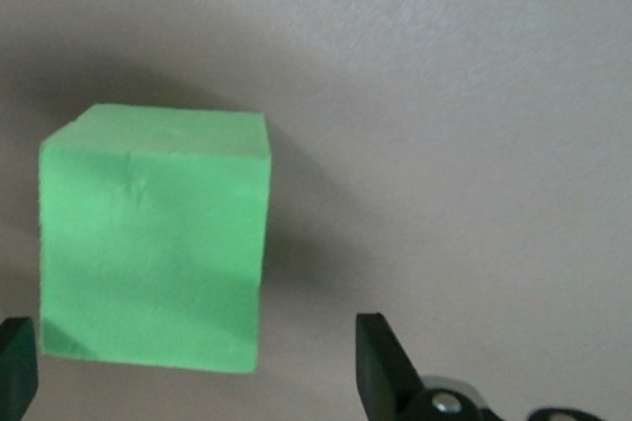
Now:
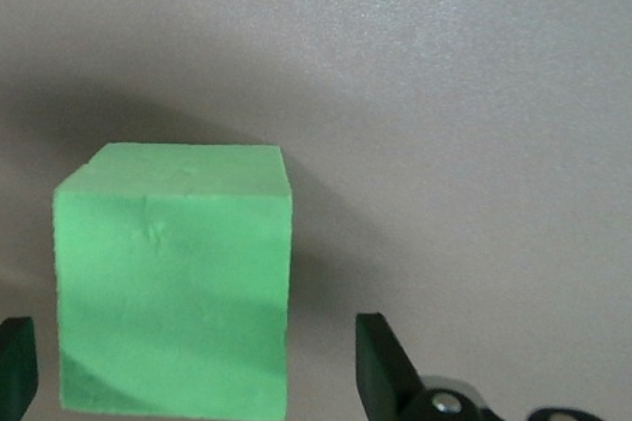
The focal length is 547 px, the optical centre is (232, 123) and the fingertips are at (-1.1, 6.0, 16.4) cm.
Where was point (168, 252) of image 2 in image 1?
[149, 208]
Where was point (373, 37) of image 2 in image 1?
[360, 11]
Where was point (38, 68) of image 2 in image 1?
[29, 27]
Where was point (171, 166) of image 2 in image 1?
[155, 127]
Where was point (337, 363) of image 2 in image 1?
[309, 327]
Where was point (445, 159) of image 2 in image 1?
[424, 134]
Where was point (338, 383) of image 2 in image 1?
[310, 345]
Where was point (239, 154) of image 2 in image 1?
[223, 119]
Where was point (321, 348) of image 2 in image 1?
[295, 312]
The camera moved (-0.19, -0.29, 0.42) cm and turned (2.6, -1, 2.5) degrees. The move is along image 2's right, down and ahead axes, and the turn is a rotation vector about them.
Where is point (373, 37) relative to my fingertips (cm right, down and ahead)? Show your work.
In image 1: (360, 11)
Lens distortion: small
With the camera's turn undone = (360, 11) rotated by (-2.6, 1, -2.5) degrees = (365, 31)
Parallax in x = 365 − 373 = -8 px, too small to triangulate
Depth ≈ 17.5 cm
Right of the camera = (x − centre x) × depth / focal length = (373 − 232) × 17.5 / 547 = 4.5 cm
Down from the camera = (y − centre y) × depth / focal length = (37 − 123) × 17.5 / 547 = -2.8 cm
From the fingertips = (right, down, depth) − fingertips = (4.5, -2.8, 17.5) − (-1.1, 6.0, 16.4) = (5.6, -8.8, 1.1) cm
If I closed now, would that point be between the fingertips? no
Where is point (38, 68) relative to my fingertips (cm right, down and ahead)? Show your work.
In image 1: (29, 27)
Lens distortion: small
With the camera's turn undone = (29, 27) rotated by (-2.6, 1, -2.5) degrees = (38, 62)
Parallax in y = 62 − 68 = -6 px, too small to triangulate
Depth ≈ 18.3 cm
Right of the camera = (x − centre x) × depth / focal length = (38 − 232) × 18.3 / 547 = -6.5 cm
Down from the camera = (y − centre y) × depth / focal length = (68 − 123) × 18.3 / 547 = -1.8 cm
From the fingertips = (right, down, depth) − fingertips = (-6.5, -1.8, 18.3) − (-1.1, 6.0, 16.4) = (-5.4, -7.8, 1.9) cm
If I closed now, would that point be between the fingertips? no
